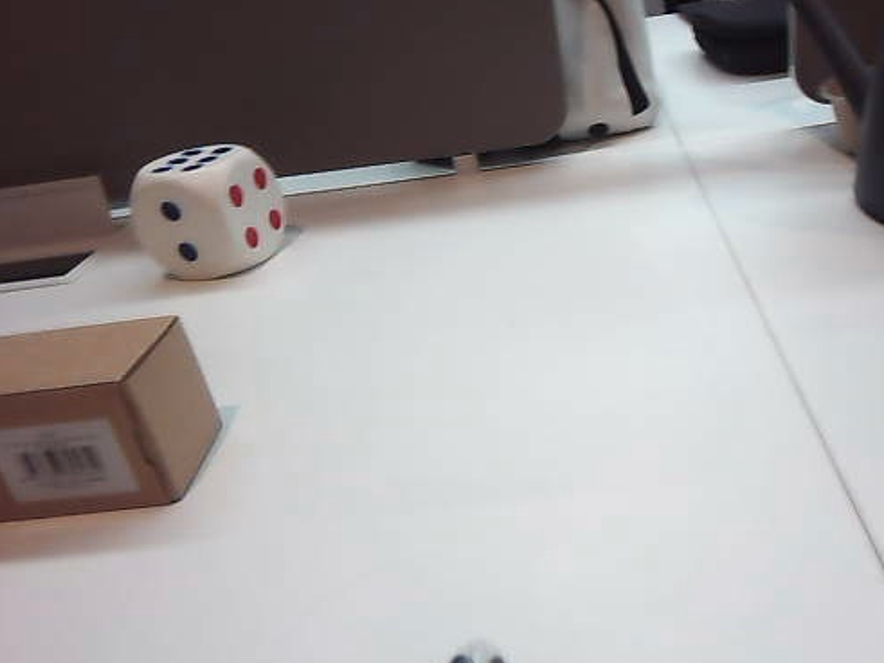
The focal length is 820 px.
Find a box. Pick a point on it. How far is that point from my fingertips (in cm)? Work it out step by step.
Where the fingertips would meet: pixel (477, 658), depth ~ 9.6 cm
Box: pixel (89, 418), depth ~ 35.7 cm
Ahead = object depth - fingertip depth = 35.7 - 9.6 = 26.1 cm
Right of the fingertips ~ -19.2 cm
Down from the fingertips ~ -0.3 cm
Total distance = sqrt(ahead**2 + right**2 + down**2) = sqrt(26.1**2 + (-19.2)**2 + (-0.3)**2) = 32.4 cm
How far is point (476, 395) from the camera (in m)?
0.427
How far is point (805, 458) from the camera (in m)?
0.350
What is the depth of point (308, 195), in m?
0.769
